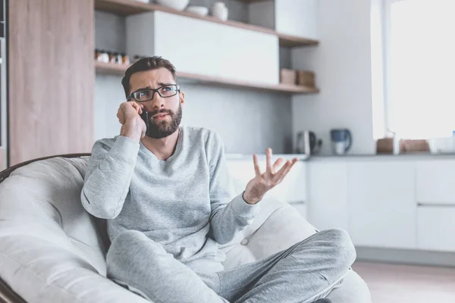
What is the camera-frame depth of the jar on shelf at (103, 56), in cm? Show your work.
Edge pixels: (103, 50), (103, 62)
Actual size across the view: about 8.0 cm
Apparent size = 62 - 50 = 12 px
Focal length: about 670 px
Depth = focal length * actual size / apparent size = 670 * 8.0 / 12 = 446.7 cm
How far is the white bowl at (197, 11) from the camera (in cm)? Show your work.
Edge pixels: (186, 8), (208, 13)
Actual size across the view: about 16.9 cm
Apparent size = sqrt((208 - 186)^2 + (13 - 8)^2) = 23 px
Depth = focal length * actual size / apparent size = 670 * 16.9 / 23 = 492.3 cm
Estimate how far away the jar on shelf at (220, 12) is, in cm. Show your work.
Edge pixels: (220, 2), (221, 20)
Actual size across the view: about 14.2 cm
Apparent size = sqrt((221 - 220)^2 + (20 - 2)^2) = 18 px
Depth = focal length * actual size / apparent size = 670 * 14.2 / 18 = 528.6 cm
